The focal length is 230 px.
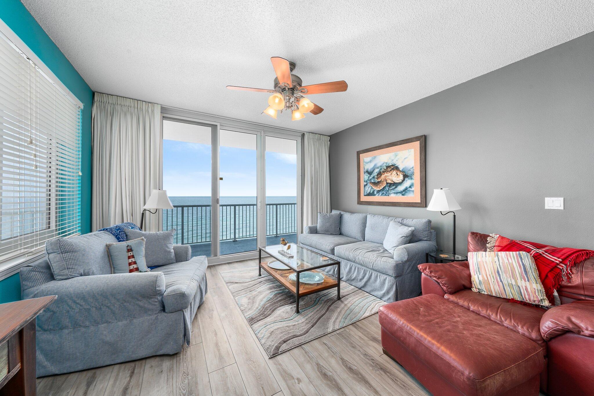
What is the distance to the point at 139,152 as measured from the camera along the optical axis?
323 cm

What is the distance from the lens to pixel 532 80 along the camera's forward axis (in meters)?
2.23

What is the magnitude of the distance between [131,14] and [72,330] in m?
2.29

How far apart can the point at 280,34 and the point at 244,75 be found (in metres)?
0.76

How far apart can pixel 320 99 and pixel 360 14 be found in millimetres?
1472

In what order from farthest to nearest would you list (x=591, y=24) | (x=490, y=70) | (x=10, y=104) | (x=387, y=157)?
(x=387, y=157)
(x=490, y=70)
(x=591, y=24)
(x=10, y=104)

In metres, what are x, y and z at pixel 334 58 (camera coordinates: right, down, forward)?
(0.37, -1.38, 2.23)

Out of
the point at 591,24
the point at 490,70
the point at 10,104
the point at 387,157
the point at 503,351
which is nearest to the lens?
the point at 503,351

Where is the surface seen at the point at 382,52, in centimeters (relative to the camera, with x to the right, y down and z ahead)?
(81, -138, 216)

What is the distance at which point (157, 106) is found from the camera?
334 centimetres

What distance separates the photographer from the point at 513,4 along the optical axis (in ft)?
5.30

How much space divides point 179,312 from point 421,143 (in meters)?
3.49

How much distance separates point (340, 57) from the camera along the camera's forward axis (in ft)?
7.29

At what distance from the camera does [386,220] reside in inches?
136

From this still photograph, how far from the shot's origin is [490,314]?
1565 mm

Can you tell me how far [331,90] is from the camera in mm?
2273

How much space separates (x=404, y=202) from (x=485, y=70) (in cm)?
184

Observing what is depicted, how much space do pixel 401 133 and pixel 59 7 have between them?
3.86 meters

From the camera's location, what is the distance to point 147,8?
167 cm

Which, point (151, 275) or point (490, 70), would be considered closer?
point (151, 275)

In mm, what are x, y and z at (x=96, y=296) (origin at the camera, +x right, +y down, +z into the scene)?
(-1358, 670, 1535)

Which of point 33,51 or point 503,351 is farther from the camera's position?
point 33,51

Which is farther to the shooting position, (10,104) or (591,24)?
(591,24)
